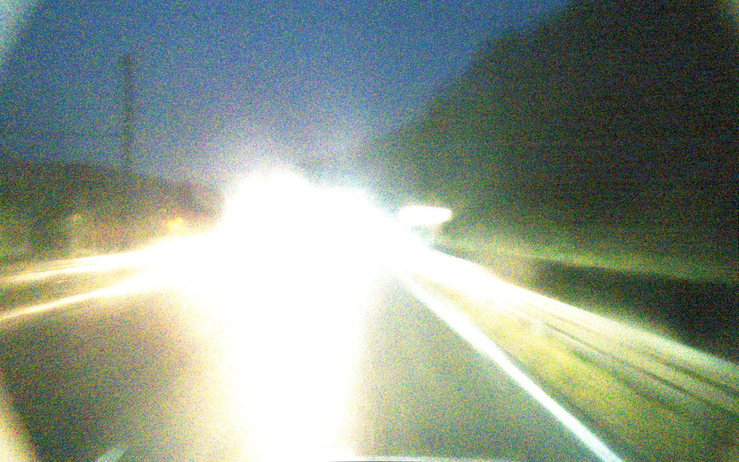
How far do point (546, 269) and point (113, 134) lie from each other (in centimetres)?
2150

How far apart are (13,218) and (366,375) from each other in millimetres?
70050

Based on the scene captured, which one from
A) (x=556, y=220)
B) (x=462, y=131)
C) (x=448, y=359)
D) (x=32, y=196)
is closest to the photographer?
(x=448, y=359)

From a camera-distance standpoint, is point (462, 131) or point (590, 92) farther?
point (462, 131)

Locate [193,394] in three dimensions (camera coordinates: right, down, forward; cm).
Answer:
(-170, 149, 581)

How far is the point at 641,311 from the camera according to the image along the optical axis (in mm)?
9095

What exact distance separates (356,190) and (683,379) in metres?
29.2

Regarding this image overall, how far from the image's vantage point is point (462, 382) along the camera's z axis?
21.0ft

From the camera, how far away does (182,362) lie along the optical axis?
6923 millimetres

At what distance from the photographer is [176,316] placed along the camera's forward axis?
34.7ft

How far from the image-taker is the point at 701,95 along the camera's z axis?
13343 millimetres

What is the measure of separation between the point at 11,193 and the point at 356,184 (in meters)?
65.0

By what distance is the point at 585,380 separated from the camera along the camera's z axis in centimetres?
614

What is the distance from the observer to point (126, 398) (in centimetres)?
548

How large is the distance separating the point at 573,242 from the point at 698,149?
3851 mm

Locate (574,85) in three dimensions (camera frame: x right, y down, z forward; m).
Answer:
(8.70, -5.92, 27.16)

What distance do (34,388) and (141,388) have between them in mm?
981

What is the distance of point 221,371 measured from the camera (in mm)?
6657

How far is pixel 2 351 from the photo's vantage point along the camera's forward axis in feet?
25.1

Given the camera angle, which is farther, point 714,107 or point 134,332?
point 714,107

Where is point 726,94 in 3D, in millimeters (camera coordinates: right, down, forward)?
(6250, -2248, 11087)

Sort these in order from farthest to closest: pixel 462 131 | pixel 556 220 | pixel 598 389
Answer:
pixel 462 131
pixel 556 220
pixel 598 389

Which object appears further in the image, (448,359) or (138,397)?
(448,359)
